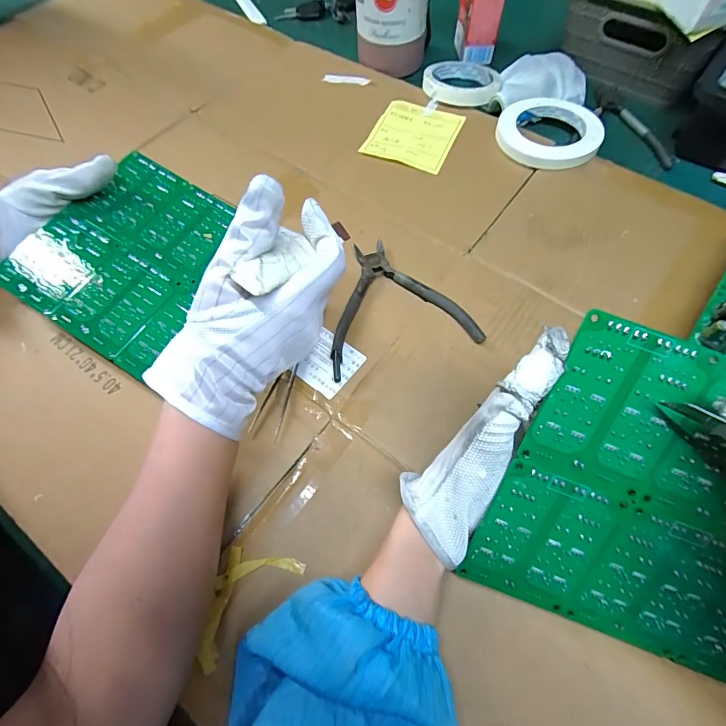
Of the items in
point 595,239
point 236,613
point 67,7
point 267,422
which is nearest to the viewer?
point 236,613

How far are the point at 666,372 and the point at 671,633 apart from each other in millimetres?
163

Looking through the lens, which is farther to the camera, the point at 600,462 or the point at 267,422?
the point at 267,422

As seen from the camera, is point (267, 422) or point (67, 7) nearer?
point (267, 422)

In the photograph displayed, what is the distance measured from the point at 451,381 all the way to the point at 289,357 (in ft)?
0.477

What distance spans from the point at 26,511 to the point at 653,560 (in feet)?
1.376

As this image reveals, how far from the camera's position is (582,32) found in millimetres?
503

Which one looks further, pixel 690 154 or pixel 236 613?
pixel 690 154

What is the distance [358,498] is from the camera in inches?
11.85

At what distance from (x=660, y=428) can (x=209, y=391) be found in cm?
24.9

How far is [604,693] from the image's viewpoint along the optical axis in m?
0.238

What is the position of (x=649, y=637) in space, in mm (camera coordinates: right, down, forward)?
(174, 166, 238)

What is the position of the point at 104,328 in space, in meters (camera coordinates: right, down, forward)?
(-0.214, -0.028, 0.341)

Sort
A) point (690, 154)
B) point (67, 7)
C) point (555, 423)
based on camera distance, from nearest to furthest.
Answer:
point (555, 423), point (690, 154), point (67, 7)

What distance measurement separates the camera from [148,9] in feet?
2.035

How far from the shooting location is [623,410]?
0.691 feet

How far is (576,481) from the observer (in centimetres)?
22.2

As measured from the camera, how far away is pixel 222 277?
228mm

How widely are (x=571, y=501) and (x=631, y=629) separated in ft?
0.313

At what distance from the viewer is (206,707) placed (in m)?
0.246

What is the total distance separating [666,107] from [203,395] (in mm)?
636

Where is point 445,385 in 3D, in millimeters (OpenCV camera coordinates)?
(70, 20, 341)

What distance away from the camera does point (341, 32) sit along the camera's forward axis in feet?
2.017
